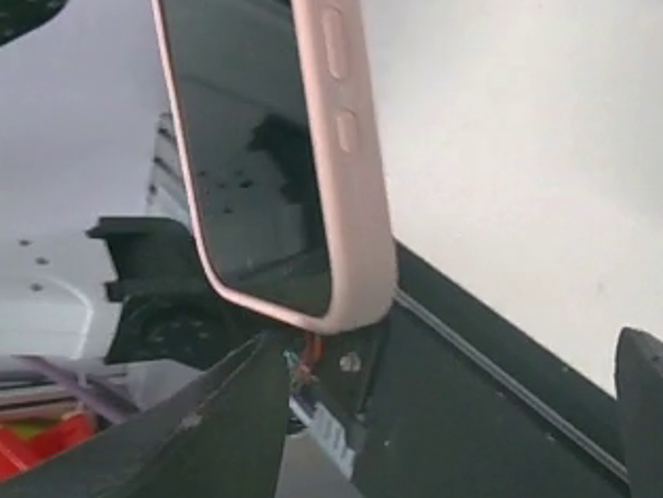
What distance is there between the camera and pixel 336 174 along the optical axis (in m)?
0.136

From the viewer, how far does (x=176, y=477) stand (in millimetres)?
93

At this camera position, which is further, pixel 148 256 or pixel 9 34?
pixel 148 256

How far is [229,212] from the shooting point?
0.179 m

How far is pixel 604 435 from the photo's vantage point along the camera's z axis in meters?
0.375

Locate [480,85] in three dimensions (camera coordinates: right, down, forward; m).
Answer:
(0.082, -0.090, 0.448)

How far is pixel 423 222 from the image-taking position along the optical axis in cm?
49.1

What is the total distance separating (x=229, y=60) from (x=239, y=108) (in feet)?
0.034

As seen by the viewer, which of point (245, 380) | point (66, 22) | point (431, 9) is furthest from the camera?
point (66, 22)

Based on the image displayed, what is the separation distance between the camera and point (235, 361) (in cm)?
13.0

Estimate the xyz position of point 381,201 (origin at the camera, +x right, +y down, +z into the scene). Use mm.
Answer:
(9, -8, 139)

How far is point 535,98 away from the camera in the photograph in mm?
412

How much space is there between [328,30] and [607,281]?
27.7cm

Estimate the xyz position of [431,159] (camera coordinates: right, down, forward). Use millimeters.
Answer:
(60, -53, 483)

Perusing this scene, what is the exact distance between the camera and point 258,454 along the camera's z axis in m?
0.129

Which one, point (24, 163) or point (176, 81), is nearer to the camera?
point (176, 81)

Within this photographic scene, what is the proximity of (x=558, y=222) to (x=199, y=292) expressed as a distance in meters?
0.217

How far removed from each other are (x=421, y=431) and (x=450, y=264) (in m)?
0.103

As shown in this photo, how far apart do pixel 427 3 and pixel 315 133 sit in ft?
1.237

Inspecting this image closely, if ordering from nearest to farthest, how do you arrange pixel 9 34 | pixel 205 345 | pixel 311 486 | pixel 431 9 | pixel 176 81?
pixel 176 81
pixel 9 34
pixel 431 9
pixel 205 345
pixel 311 486

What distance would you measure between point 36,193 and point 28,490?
0.774 metres

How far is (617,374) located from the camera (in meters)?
0.140

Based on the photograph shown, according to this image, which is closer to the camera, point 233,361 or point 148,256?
point 233,361
